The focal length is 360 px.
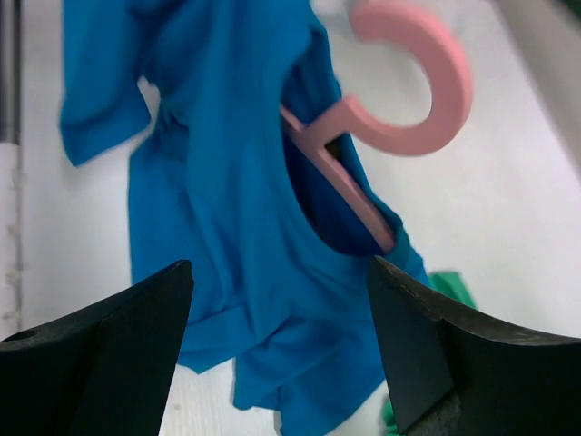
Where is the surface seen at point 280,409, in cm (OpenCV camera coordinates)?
(-1.1, 16.3, 30.7)

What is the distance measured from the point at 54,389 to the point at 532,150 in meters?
0.61

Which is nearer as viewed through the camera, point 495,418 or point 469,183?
point 495,418

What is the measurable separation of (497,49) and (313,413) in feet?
1.97

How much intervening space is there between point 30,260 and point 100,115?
142 millimetres

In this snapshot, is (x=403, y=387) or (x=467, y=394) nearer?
(x=467, y=394)

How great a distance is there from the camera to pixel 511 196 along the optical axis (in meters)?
0.47

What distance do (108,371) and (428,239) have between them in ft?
1.29

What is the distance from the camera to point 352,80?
47.2cm

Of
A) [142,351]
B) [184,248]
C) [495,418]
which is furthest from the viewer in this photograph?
[184,248]

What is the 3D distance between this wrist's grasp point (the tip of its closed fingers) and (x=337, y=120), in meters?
0.10

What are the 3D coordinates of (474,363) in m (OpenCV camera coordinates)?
(0.031, 0.025, 0.061)

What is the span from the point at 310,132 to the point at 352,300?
0.16 metres

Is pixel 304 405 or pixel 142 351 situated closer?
pixel 142 351

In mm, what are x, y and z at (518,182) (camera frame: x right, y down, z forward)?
(308, -52, 483)

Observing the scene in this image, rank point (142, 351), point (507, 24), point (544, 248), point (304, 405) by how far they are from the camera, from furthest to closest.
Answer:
1. point (507, 24)
2. point (544, 248)
3. point (304, 405)
4. point (142, 351)

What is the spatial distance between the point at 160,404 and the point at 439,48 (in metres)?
0.17

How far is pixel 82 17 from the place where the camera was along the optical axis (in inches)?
9.46

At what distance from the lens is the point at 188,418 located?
0.30 m

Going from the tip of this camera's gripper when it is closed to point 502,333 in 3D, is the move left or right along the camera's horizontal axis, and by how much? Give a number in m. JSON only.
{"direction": "right", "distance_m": 0.047}

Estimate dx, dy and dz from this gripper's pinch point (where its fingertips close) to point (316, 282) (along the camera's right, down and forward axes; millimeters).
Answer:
(25, 33, 154)

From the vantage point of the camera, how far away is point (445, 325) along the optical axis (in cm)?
7.7

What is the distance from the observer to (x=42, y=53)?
1.250ft

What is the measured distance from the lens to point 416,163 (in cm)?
45.1

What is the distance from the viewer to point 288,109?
229mm

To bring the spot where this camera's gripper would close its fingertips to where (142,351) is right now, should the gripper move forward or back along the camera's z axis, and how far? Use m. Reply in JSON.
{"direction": "back", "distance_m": 0.050}

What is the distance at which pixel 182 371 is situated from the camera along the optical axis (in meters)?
0.31
